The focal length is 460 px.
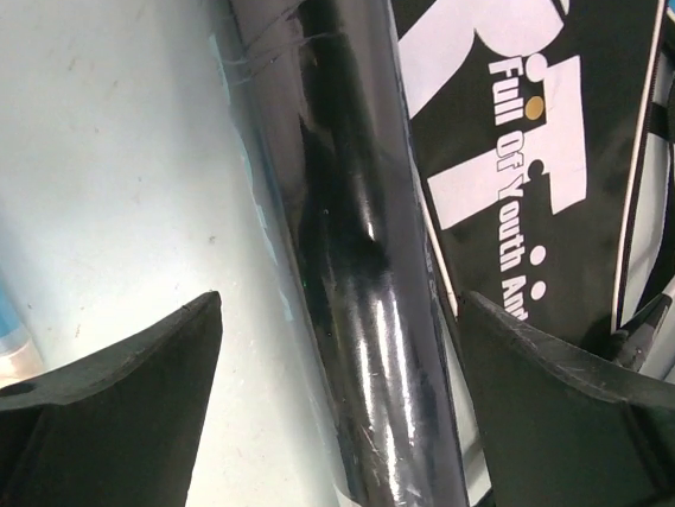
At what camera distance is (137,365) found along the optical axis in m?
0.091

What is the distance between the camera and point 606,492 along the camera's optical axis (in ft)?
0.220

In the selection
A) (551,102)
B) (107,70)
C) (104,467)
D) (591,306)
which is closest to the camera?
(104,467)

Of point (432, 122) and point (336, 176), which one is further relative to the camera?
point (432, 122)

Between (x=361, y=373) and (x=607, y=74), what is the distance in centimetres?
21.3

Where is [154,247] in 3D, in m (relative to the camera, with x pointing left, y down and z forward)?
(0.075, -0.002, 0.190)

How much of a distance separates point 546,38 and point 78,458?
9.94 inches

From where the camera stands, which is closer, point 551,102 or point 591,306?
point 551,102

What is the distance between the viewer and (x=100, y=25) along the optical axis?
166mm

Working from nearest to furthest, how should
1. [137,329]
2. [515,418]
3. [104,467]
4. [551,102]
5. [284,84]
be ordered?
1. [104,467]
2. [515,418]
3. [284,84]
4. [137,329]
5. [551,102]

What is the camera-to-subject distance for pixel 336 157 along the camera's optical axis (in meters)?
0.156

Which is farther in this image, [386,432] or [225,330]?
[225,330]

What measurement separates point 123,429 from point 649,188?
0.358m

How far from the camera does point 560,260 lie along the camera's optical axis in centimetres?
28.0

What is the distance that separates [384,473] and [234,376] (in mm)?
80

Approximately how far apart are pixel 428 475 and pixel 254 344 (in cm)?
9.6

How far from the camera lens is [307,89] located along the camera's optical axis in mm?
149

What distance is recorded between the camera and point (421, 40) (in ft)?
0.675

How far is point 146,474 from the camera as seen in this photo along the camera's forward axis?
94mm

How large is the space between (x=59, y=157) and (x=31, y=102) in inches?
0.78

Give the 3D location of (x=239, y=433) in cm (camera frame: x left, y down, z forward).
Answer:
(4.8, 8.8, 22.5)

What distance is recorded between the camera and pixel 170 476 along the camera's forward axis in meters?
0.106

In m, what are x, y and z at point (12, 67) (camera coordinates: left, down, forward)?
(0.111, -0.064, 0.158)
